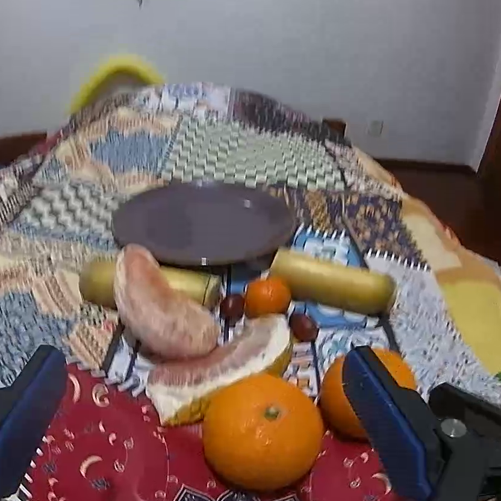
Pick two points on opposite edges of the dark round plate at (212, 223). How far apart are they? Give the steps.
True size ~ 18.8 cm
Edge pixels: (112, 224), (295, 224)
Size in the image = 295 - 112 = 183 px
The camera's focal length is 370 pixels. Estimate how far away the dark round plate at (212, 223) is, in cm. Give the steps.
Depth = focal length * true size / size in the image = 370 * 18.8 / 183 = 38.0 cm
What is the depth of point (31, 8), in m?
1.118
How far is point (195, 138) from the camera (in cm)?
59.5
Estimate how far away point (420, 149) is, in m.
1.833
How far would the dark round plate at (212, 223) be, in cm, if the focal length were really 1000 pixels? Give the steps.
Depth = focal length * true size / size in the image = 1000 * 18.8 / 183 = 102.7 cm
